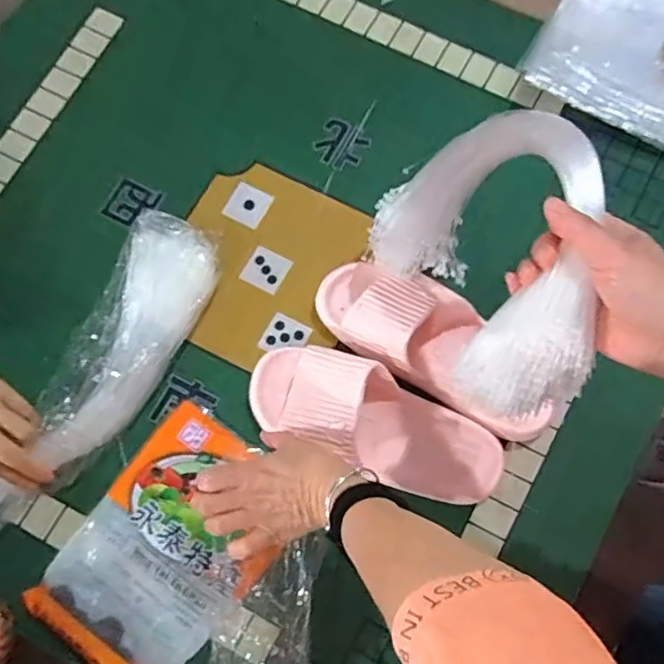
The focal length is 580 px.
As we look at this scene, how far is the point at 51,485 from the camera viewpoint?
586 millimetres

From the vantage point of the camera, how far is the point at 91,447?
59.5 cm

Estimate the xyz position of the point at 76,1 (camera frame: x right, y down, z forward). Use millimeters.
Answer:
(-300, -385, 796)

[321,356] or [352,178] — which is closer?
[321,356]

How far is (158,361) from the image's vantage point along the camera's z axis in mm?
603

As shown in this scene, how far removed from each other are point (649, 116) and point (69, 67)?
0.673 metres

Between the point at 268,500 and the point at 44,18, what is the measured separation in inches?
25.91

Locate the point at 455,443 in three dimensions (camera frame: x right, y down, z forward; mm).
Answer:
(122, 113, 544)

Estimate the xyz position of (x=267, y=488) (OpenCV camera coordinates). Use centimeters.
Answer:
(-5.0, 13.0, 46.0)

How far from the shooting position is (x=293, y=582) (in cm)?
50.1

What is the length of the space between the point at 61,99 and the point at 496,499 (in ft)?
2.220

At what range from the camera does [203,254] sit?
629 millimetres

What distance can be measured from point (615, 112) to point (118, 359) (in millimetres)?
594

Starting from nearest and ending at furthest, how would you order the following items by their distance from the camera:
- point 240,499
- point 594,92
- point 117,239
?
1. point 240,499
2. point 594,92
3. point 117,239

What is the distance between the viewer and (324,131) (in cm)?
70.7

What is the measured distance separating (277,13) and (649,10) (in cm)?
44.5

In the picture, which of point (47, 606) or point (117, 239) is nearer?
point (47, 606)

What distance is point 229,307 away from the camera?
0.644 meters

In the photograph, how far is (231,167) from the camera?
2.396 feet

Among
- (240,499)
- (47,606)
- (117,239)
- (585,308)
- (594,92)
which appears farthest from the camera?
(117,239)

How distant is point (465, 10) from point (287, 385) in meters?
0.525

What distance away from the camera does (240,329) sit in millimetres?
639
